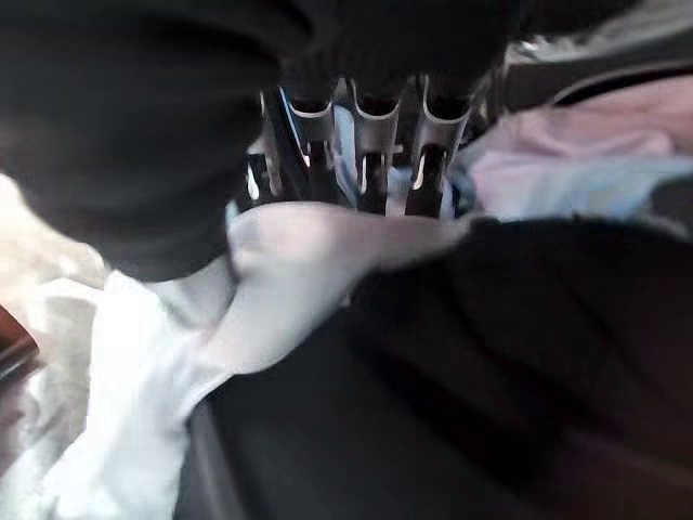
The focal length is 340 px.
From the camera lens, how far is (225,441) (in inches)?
4.23

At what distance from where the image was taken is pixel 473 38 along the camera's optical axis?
67mm

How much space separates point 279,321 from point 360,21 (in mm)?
72

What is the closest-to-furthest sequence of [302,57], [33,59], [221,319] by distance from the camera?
[33,59] < [302,57] < [221,319]

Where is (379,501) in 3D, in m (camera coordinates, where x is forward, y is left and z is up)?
(0.100, -0.014, -0.065)

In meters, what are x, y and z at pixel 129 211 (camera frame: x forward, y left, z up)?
(0.060, 0.035, 0.011)

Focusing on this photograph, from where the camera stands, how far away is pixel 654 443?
0.324 ft

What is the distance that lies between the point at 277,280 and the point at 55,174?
55 mm

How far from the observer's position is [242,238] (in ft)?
0.36

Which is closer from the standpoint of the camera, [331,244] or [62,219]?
[62,219]

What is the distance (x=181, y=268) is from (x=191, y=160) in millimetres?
27

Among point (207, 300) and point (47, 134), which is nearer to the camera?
point (47, 134)

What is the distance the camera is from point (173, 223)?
0.07 metres

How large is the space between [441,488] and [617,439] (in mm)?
55

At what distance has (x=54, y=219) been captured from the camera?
0.212 feet

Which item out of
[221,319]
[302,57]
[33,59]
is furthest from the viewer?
[221,319]

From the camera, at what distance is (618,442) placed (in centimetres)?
10.3

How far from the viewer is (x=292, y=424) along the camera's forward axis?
0.365 ft

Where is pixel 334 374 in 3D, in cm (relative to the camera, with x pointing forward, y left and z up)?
(12.0, -0.1, -3.5)

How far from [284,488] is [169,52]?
0.356 feet

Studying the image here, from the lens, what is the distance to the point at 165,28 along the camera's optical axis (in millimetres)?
49
